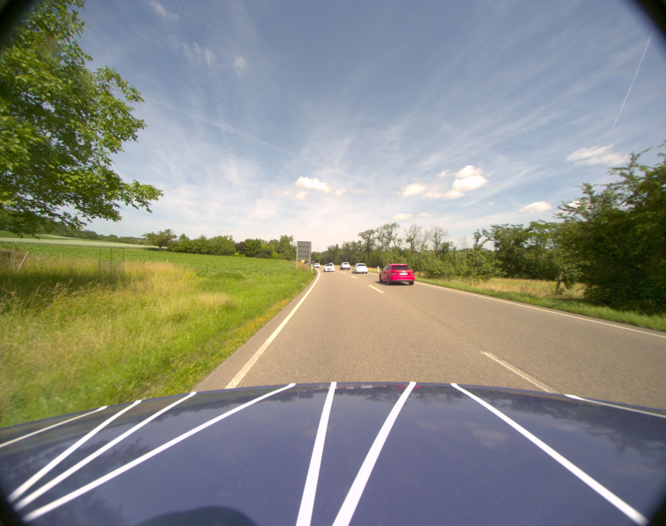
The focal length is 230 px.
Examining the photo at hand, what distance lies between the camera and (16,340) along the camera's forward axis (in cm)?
433

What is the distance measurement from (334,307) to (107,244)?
9373cm

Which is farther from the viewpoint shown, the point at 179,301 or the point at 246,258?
the point at 246,258

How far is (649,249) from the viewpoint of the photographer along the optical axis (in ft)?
24.3

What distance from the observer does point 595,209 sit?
8.92 metres

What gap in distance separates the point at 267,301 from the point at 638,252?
12.8 m

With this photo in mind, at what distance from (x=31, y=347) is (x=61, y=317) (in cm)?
129

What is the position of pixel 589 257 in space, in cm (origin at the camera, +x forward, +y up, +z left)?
(989, 35, -1081)

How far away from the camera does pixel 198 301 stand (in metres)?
9.25

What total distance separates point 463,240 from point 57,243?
11711 centimetres

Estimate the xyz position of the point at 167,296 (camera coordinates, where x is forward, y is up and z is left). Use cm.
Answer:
(885, -116, 632)

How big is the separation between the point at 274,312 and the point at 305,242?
33688mm

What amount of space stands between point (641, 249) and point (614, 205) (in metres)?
1.76

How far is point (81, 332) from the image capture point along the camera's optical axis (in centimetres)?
515

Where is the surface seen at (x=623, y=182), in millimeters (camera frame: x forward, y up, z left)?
(7192, 2551, -8888)

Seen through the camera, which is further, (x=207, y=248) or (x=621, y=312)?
(x=207, y=248)

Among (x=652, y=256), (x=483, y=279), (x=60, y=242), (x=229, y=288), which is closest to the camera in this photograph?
(x=652, y=256)

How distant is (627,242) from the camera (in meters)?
7.73

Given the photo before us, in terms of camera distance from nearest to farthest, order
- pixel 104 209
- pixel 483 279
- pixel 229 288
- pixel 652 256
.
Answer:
1. pixel 104 209
2. pixel 652 256
3. pixel 229 288
4. pixel 483 279

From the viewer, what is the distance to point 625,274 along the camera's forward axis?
861cm

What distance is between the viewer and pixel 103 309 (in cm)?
672

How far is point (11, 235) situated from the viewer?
26.1ft

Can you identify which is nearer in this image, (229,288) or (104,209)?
(104,209)
